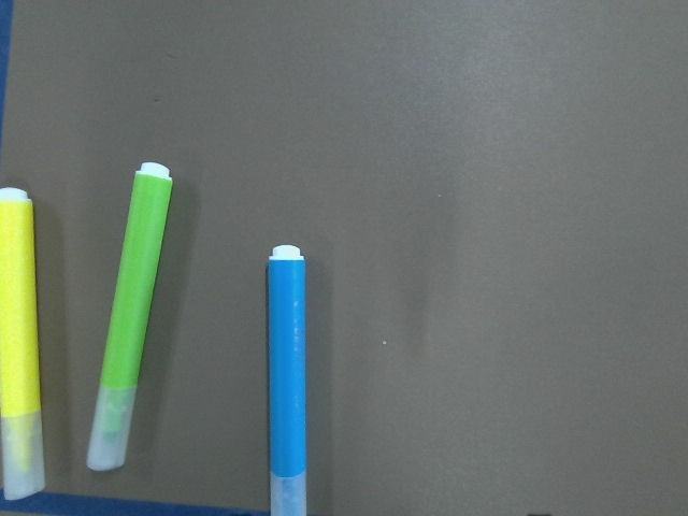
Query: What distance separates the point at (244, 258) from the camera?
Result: 22.4 cm
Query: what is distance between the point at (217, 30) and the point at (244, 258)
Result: 10.5 cm
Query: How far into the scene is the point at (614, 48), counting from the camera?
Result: 22.6 cm
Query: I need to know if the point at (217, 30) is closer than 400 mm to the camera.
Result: yes
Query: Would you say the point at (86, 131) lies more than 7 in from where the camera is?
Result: yes
